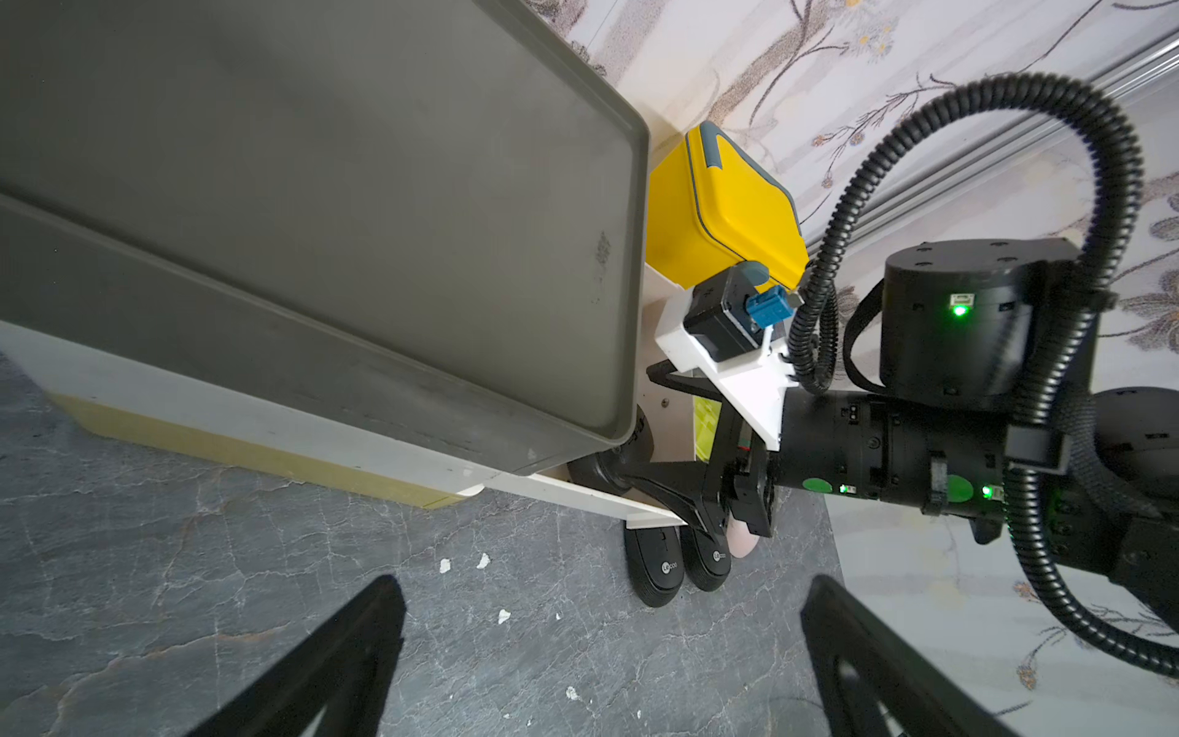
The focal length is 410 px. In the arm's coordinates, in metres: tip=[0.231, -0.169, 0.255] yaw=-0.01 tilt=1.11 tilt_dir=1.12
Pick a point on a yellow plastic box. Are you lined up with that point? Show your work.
Yellow plastic box: pixel (722, 216)
Where the gripper would land if lowered straight down: (515, 595)
Gap right in the image ~ 0.248 m
Gap up in the image ~ 0.341 m
Image right, in the arm's axes = (cos(yaw), sin(yaw)) = (cos(-0.01), sin(-0.01)) = (1.000, -0.010)
Image up, in the arm's axes = (-sin(yaw), cos(yaw)) = (0.010, 1.000)
Move = gap right * image right + gap up * image up = 0.248 * (1.000, -0.010) + 0.341 * (0.010, 1.000) = (0.251, 0.339) m
New position = tip + move = (0.231, -0.169) + (0.251, 0.339) = (0.482, 0.170) m
Distance to move = sqrt(0.251**2 + 0.339**2) = 0.422 m
Lined up (within 0.02 m)? 0.422 >= 0.02, so no
